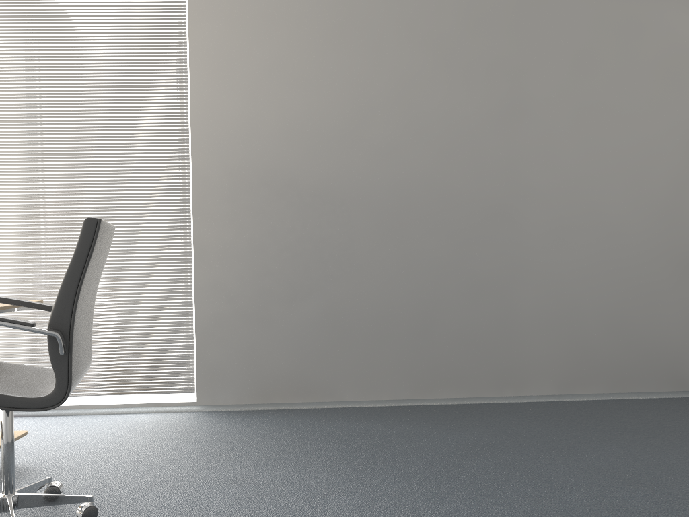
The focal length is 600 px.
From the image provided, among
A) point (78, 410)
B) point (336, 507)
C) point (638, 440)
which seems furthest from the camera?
point (78, 410)

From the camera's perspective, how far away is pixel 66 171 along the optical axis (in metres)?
3.56

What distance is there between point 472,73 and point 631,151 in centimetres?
108

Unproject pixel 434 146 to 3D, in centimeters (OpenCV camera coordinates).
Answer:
(54, -67, 357)

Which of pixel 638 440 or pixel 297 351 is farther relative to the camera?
pixel 297 351

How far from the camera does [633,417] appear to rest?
3.21 meters

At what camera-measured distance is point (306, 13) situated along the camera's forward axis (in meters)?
3.54

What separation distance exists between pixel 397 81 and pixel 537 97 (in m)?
0.85

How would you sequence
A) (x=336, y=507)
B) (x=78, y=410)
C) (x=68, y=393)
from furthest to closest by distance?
(x=78, y=410)
(x=336, y=507)
(x=68, y=393)

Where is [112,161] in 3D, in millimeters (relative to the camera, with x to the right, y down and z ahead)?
(-1386, -581, 3567)

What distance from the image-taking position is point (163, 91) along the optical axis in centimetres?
358

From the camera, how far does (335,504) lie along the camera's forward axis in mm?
2179

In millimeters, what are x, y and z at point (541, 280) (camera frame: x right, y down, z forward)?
(1194, 132, 3606)

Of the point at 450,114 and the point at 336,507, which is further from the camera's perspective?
the point at 450,114

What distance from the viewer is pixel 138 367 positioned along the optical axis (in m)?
3.59

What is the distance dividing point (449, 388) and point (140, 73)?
8.68 ft

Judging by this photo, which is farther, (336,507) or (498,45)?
(498,45)

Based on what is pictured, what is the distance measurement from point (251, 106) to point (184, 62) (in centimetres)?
50

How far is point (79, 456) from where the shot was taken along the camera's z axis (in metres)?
2.76

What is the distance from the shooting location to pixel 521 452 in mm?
2692

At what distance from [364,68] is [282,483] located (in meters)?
2.37

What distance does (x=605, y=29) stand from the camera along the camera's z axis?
360 centimetres

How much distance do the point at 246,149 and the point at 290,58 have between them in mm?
598
